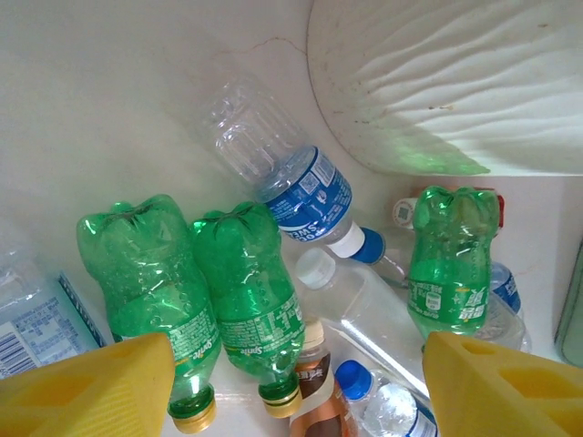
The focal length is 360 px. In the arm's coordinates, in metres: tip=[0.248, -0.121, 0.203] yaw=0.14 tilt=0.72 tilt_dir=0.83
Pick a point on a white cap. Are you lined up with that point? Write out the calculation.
White cap: at (314, 266)
Where the gripper would land, going straight down: (167, 278)
Gap right in the picture ≈ 0.118 m
Gap up in the picture ≈ -0.006 m, ignoring height (the point only appears above the landing spot because of the viewpoint)
Picture right, in the arm's axes = (cos(yaw), sin(yaw)) = (cos(0.14), sin(0.14)) = (0.990, 0.140)
Picture up, in the arm's axes = (-sin(yaw), cos(yaw)) = (-0.140, 0.990)
Move = gap right × picture right + gap up × picture up = 0.118 × (0.990, 0.140) + (-0.006) × (-0.140, 0.990) = (0.118, 0.011) m
New position = tip + move = (0.248, -0.121) + (0.118, 0.011) = (0.366, -0.110) m
Distance to move = √(0.118² + 0.011²) = 0.119 m
Lined up (within 0.02 m)? 0.119 ≥ 0.02, so no
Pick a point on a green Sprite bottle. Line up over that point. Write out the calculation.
Green Sprite bottle: at (454, 223)
Where the gripper would land, going straight down: (167, 278)
Gap right in the picture ≈ 0.196 m
Gap up in the picture ≈ 0.027 m
Picture right, in the arm's axes = (cos(yaw), sin(yaw)) = (cos(0.14), sin(0.14)) = (0.990, 0.140)
Picture up, in the arm's axes = (-sin(yaw), cos(yaw)) = (-0.140, 0.990)
Move = gap right × picture right + gap up × picture up = 0.196 × (0.990, 0.140) + 0.027 × (-0.140, 0.990) = (0.190, 0.054) m
New position = tip + move = (0.248, -0.121) + (0.190, 0.054) = (0.438, -0.067) m
Distance to move = √(0.190² + 0.054²) = 0.198 m
Lined up to begin with (within 0.02 m)? 0.198 ≥ 0.02, so no
